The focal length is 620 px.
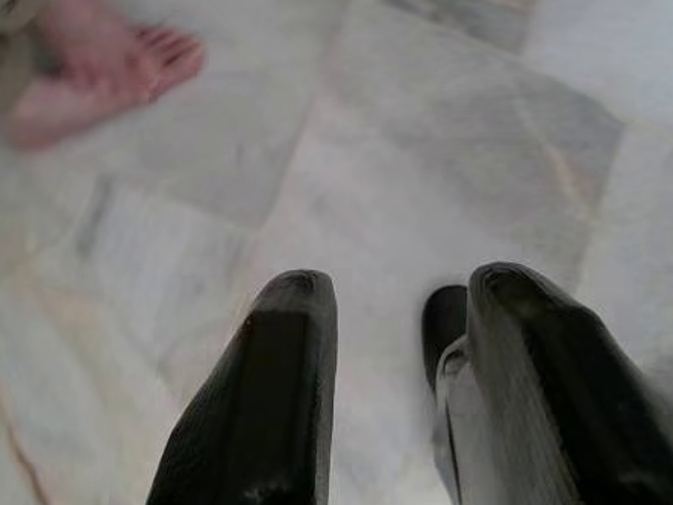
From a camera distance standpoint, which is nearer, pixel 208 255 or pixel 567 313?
pixel 567 313

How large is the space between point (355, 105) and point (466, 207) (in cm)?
16.8

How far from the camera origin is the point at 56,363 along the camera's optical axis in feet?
2.37

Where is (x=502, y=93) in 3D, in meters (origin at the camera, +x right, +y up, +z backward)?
(0.182, 0.174, -0.667)

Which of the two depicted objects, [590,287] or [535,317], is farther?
[590,287]

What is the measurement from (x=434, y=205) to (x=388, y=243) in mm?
64

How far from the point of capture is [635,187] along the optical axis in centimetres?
63.5

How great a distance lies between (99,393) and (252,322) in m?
0.70

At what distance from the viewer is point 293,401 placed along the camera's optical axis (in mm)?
63

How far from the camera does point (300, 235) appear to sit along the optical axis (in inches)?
26.70

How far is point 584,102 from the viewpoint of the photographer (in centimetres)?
65.4

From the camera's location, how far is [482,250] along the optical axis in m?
0.65

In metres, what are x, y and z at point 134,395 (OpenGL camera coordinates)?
(-0.226, -0.160, -0.698)

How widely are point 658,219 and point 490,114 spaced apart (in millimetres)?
207

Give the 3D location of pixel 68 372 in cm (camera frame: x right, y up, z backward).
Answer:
(-30.7, -13.8, -71.7)

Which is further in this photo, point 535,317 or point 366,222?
point 366,222

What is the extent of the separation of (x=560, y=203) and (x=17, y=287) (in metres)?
0.64

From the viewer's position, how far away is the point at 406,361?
0.64 meters

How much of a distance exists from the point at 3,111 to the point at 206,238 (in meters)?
0.26

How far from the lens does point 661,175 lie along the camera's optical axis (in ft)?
2.08

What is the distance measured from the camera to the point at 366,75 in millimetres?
691
